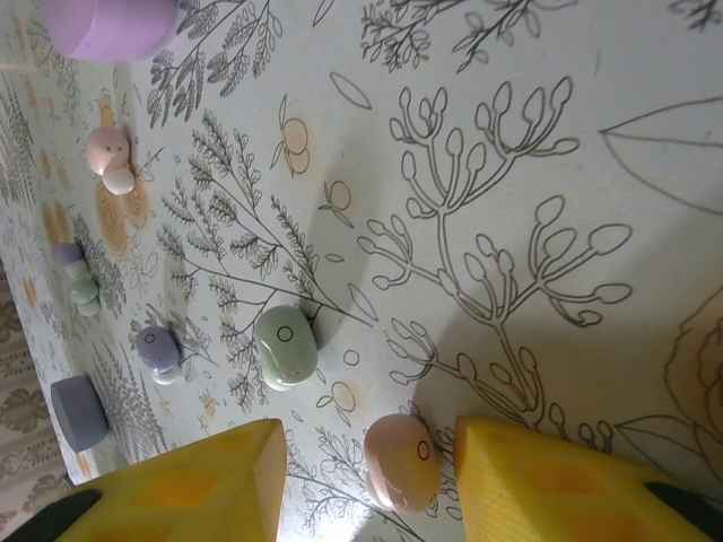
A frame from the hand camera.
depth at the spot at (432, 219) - 87 mm
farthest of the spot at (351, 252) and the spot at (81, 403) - The spot at (81, 403)
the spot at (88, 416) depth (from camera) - 339 mm
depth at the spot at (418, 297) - 94 mm
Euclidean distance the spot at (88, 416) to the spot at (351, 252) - 336 mm
